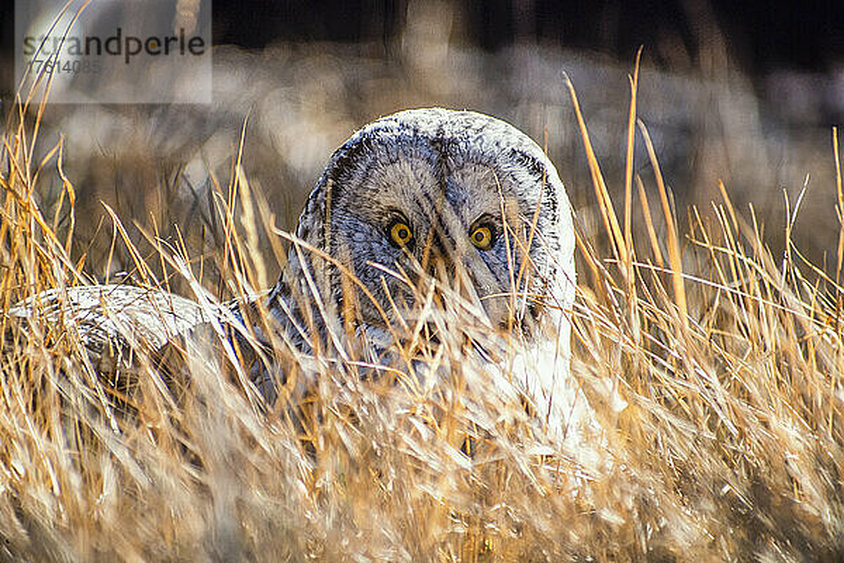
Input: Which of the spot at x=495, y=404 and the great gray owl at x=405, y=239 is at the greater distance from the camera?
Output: My answer is the great gray owl at x=405, y=239.
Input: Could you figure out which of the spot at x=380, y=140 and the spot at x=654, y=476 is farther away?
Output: The spot at x=380, y=140 is further.
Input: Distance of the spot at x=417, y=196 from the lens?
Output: Somewhere near 111.0 centimetres.
